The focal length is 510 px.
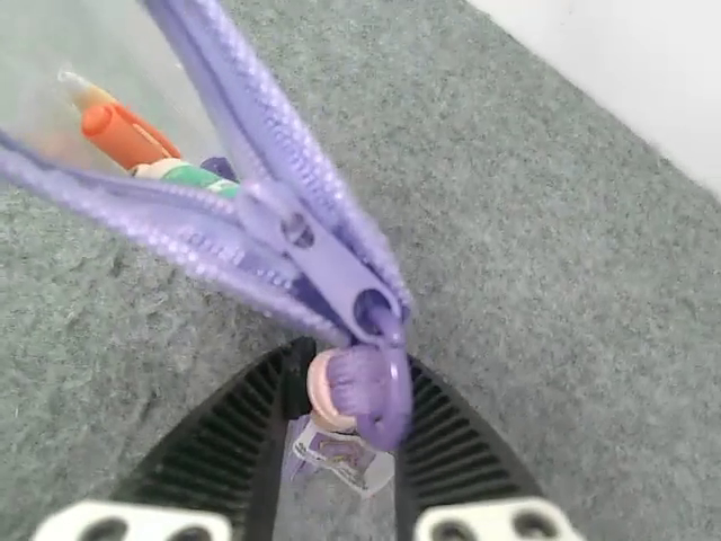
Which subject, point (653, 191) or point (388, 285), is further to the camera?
point (653, 191)

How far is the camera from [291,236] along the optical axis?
0.106m

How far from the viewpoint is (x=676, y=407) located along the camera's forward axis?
306mm

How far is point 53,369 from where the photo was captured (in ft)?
0.834

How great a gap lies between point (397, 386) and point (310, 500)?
17.6 cm

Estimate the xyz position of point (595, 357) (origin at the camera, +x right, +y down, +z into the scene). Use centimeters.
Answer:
(14.6, 5.6, 31.1)

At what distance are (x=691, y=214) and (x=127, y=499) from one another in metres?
0.406

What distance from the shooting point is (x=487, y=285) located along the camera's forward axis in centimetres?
31.9

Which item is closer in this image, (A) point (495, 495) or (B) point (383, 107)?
(A) point (495, 495)

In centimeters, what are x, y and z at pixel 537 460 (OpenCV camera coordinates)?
(10.0, 10.6, 27.9)

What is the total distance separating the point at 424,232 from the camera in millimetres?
327

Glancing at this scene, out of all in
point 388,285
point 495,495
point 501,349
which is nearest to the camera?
point 495,495

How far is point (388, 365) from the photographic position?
107 mm

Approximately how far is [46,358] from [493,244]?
0.262 m

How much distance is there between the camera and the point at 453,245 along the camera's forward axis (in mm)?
327

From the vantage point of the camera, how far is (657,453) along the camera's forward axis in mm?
292

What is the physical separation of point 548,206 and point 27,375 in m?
0.323
